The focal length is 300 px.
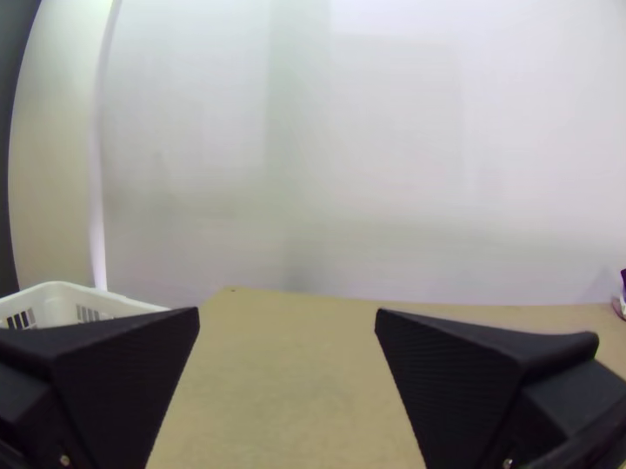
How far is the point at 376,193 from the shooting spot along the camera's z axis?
2.001 feet

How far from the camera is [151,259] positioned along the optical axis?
2.173 feet

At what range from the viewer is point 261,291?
22.60 inches

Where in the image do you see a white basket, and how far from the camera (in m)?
[56, 300], 0.486 m

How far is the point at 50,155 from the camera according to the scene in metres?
0.63

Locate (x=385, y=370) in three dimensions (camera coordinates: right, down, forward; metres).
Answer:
(0.091, 0.164, 0.332)

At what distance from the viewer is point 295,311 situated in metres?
0.50

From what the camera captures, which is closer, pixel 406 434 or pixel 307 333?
pixel 406 434

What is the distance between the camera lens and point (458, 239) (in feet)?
1.97

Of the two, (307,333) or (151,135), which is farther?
(151,135)

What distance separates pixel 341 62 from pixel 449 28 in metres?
0.28

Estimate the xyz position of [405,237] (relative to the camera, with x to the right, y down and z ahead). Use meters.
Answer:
(0.197, 0.006, 0.617)

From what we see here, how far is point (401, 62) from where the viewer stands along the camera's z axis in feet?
1.79

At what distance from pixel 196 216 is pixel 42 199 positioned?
1.962ft

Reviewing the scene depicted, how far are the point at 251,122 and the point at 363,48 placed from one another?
29.3cm

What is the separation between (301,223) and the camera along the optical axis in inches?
24.97

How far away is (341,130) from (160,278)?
1.798 feet

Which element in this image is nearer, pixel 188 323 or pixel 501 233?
pixel 188 323
